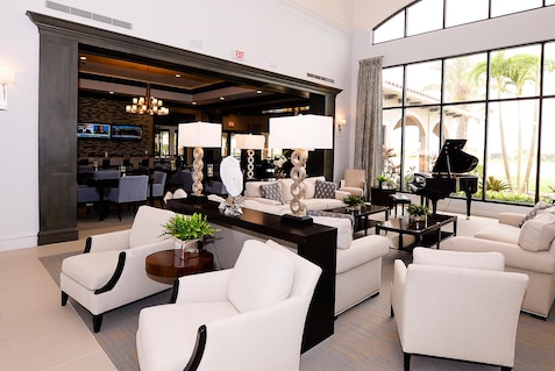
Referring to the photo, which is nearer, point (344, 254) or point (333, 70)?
point (344, 254)

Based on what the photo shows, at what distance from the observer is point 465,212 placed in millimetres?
8458

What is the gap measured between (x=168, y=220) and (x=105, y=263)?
630 millimetres

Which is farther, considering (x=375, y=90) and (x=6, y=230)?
(x=375, y=90)

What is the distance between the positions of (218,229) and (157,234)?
28.5 inches

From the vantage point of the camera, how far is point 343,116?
408 inches

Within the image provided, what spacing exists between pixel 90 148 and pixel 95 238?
35.1ft

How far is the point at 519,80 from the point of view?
294 inches

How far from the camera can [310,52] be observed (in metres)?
9.09

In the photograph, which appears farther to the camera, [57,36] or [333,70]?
[333,70]

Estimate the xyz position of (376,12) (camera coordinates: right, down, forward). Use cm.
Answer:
(290, -507, 962)

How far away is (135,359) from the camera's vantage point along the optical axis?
8.59 ft

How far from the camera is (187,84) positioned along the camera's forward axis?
42.1 feet

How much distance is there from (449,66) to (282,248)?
8276 millimetres

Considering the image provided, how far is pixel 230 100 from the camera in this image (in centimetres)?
1335

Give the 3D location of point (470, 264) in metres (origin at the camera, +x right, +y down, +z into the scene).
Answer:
(1.36, 0.55, 2.38)

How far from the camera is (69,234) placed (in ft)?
18.5

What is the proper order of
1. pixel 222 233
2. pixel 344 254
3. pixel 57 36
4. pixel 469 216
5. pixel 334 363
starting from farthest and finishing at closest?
pixel 469 216 > pixel 57 36 > pixel 222 233 > pixel 344 254 > pixel 334 363

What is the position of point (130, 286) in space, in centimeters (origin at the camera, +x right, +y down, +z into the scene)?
(-126, 87, 319)

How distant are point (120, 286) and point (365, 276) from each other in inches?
88.1

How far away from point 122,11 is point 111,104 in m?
8.46

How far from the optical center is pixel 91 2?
17.7ft

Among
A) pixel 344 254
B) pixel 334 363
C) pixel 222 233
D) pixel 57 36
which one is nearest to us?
pixel 334 363
